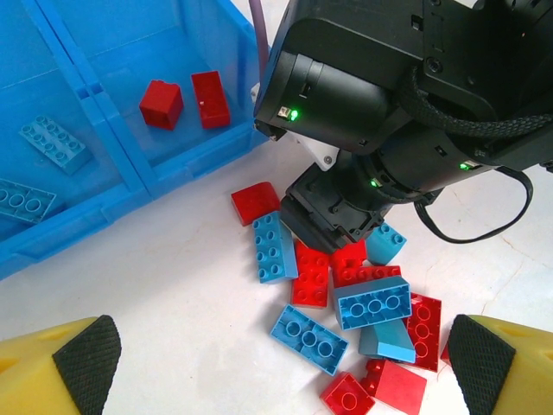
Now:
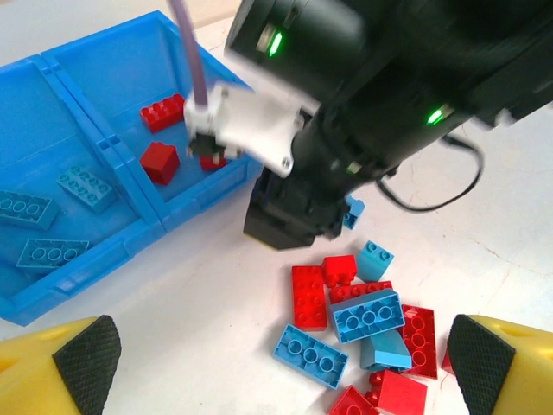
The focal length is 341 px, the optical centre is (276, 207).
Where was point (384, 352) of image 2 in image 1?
[388, 344]
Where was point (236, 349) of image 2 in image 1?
[230, 324]
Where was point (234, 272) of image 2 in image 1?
[233, 242]
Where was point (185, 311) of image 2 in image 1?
[178, 280]
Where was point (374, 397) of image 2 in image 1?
[372, 386]
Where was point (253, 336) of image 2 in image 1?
[249, 312]
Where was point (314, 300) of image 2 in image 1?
[317, 277]
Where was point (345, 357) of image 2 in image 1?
[345, 343]
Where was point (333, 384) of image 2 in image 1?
[330, 370]
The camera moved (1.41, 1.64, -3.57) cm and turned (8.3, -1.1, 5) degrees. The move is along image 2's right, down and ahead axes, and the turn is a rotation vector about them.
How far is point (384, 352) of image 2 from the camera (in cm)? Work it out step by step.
Same point in image 1: (388, 344)
Lens distortion: small
With the camera's turn undone = (388, 344) rotated by (-8.3, 1.1, -5) degrees = (418, 395)
Parallax in y = 395 - 352 = 43 px
Pixels from centre = 395 - 207 = 188 px
Depth = (focal length · move down - pixels from centre · move ahead) / parallax = (341 · 1.64 - 188 · (-3.57)) / 43 = (559.24 - (-671.16)) / 43 = 1230.4 / 43 = 28.6 cm
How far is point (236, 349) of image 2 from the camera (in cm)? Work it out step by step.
Same point in image 1: (230, 324)
Lens distortion: small
With the camera's turn undone = (230, 324) rotated by (-8.3, 1.1, -5) degrees = (247, 386)
Parallax in y = 386 - 349 = 37 px
Pixels from centre = 386 - 207 = 179 px
Depth = (focal length · move down - pixels from centre · move ahead) / parallax = (341 · 1.64 - 179 · (-3.57)) / 37 = (559.24 - (-639.03)) / 37 = 1198.27 / 37 = 32.4 cm
